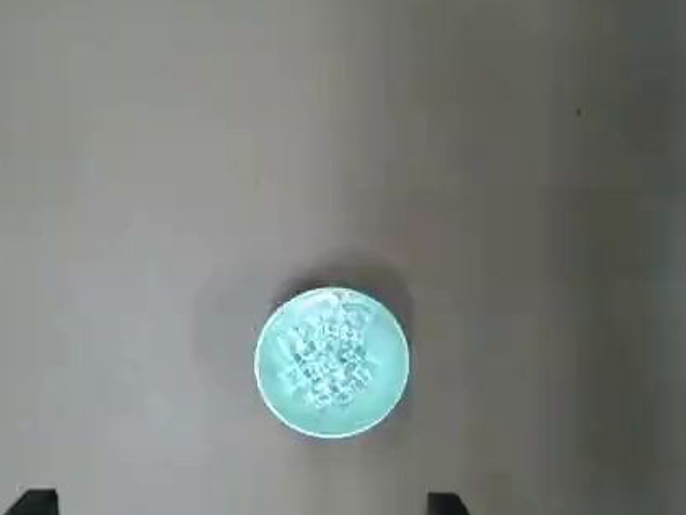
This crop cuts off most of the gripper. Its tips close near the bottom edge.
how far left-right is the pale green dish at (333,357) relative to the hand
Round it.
That's 5 centimeters right.
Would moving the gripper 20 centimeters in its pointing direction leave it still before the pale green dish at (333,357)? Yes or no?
Yes.
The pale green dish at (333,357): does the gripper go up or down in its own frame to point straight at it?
The gripper should go down.
